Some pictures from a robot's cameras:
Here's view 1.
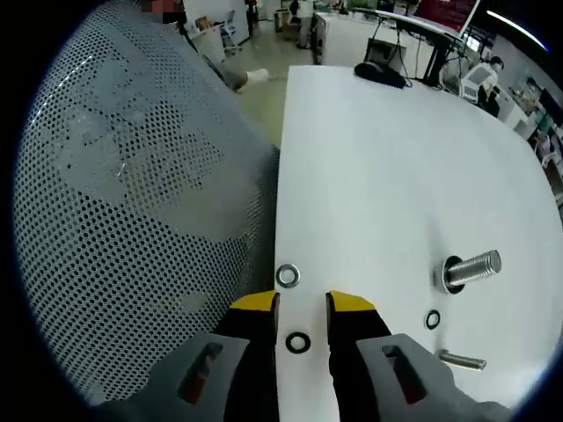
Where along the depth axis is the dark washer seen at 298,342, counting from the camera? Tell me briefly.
That's 11.8 cm.
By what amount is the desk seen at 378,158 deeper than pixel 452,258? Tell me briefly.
I'd say 7.1 cm.
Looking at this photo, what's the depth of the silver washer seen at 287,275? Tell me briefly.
Roughly 14.2 cm.
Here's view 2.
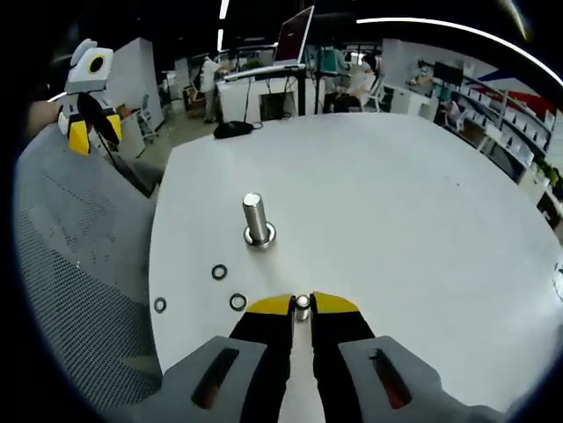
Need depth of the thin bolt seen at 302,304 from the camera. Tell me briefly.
Somewhere near 11.7 cm.
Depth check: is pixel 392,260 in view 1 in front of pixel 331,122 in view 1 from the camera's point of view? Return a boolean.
true
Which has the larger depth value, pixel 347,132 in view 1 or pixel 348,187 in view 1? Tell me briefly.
Pixel 347,132 in view 1 is deeper.
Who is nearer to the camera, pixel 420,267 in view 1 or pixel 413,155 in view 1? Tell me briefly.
Pixel 420,267 in view 1 is closer.
